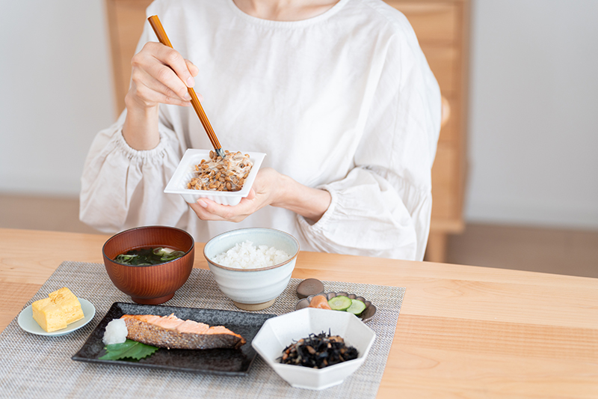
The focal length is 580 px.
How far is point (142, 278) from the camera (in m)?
1.048
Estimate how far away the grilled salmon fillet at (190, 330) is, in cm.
92.8
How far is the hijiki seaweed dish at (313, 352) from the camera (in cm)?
85.1
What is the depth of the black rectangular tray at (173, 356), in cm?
92.1
